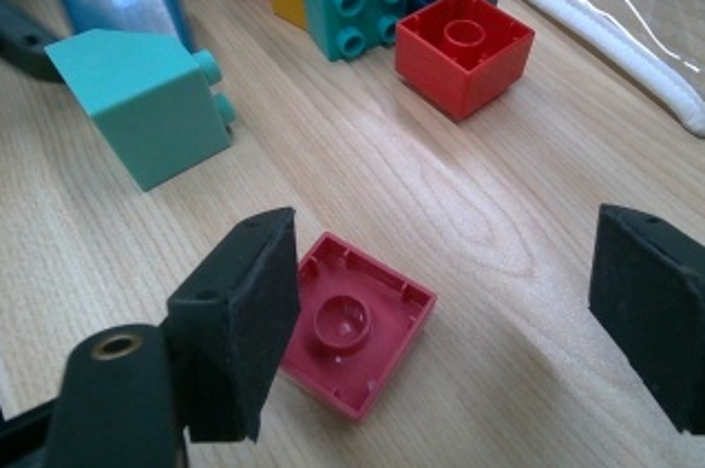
[request] If the goal is to get the crimson block located at (463, 43) nearer the photo's vertical midline, should I tap its right or left side?
[a] right [b] left
[reply] a
[request] Poking the crimson block located at (463, 43) so it moves away from the image's vertical centre line: right or left side?
[a] right [b] left
[reply] b
